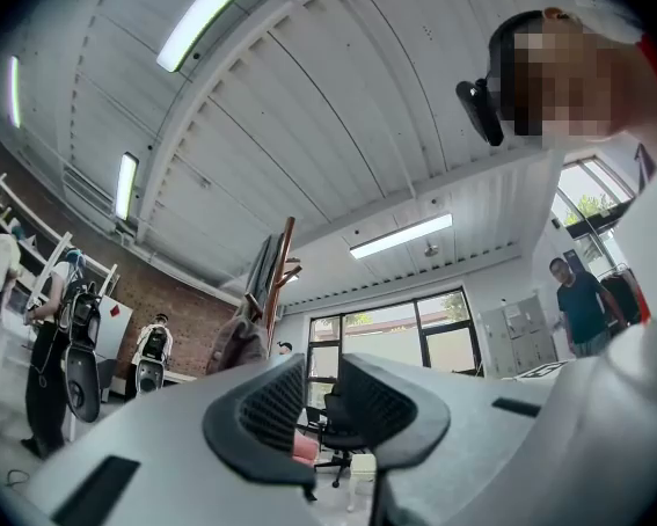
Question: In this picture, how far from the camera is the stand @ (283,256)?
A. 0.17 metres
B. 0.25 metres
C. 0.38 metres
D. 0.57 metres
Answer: D.

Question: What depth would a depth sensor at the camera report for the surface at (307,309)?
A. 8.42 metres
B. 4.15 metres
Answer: B.

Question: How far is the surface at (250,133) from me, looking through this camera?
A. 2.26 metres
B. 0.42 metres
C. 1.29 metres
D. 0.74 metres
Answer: C.

